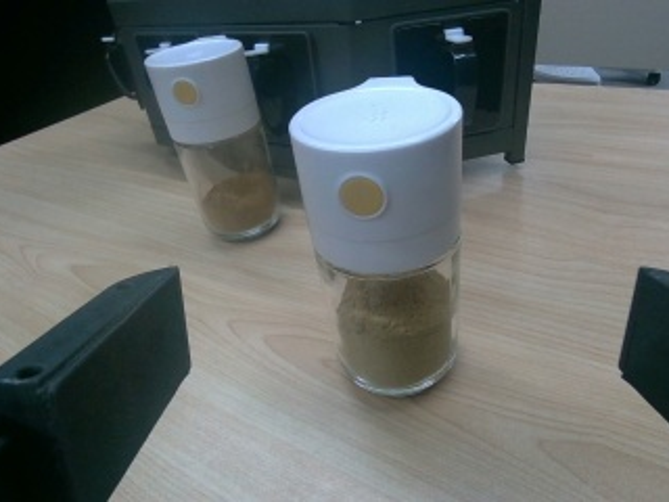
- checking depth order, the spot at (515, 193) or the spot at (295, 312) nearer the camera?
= spot at (295, 312)
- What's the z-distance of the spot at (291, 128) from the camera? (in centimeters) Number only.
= 16.5
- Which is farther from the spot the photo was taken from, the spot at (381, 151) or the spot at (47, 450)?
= spot at (381, 151)
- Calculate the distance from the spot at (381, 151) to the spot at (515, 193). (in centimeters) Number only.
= 25.3
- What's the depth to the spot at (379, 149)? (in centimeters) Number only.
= 14.3
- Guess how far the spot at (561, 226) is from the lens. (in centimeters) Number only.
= 31.5
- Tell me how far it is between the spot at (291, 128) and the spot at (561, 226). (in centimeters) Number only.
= 23.4
